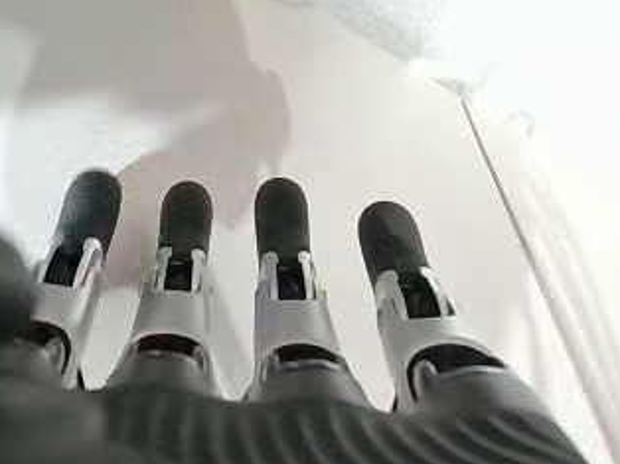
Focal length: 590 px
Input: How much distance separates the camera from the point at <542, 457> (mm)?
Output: 78
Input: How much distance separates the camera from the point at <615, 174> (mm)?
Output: 590
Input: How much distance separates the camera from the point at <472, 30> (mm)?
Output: 551
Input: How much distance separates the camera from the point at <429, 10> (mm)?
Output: 546
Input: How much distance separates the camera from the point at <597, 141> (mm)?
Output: 581
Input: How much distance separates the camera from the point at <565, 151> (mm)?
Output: 586
